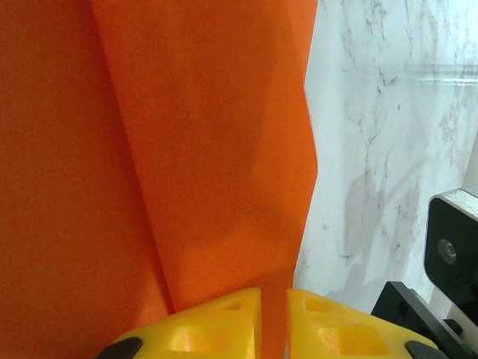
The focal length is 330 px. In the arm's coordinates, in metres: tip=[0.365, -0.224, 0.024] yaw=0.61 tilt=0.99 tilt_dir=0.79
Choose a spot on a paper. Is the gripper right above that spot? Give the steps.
Paper: pixel (204, 153)
Spot straight below the gripper: (273, 306)
Error right in the picture ≈ -0.015 m
Error up in the picture ≈ 0.046 m
Picture right, in the arm's axes = (cos(yaw), sin(yaw)) = (cos(0.61), sin(0.61)) = (0.820, 0.573)
Picture up, in the arm's axes = (-sin(yaw), cos(yaw)) = (-0.573, 0.820)
Move = error right × picture right + error up × picture up = -0.015 × (0.820, 0.573) + 0.046 × (-0.573, 0.820) = (-0.039, 0.029) m
Target = tip + move = (0.365, -0.224) + (-0.039, 0.029) = (0.326, -0.195) m
Length of the move = √((-0.039)² + 0.029²) = 0.049 m
Lined up (within 0.02 m)? 0.049 ≥ 0.02, so no
